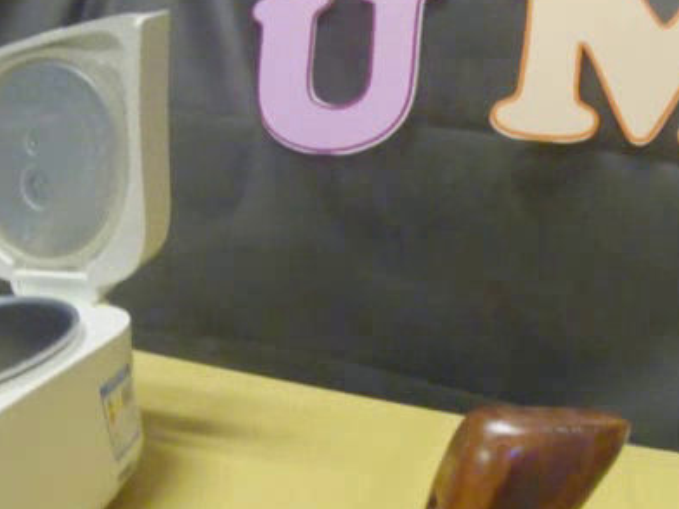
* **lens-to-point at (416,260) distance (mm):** 677
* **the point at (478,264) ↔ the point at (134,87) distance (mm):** 452
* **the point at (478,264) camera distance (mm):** 647
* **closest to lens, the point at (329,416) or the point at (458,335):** point at (329,416)
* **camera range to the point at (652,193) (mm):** 552
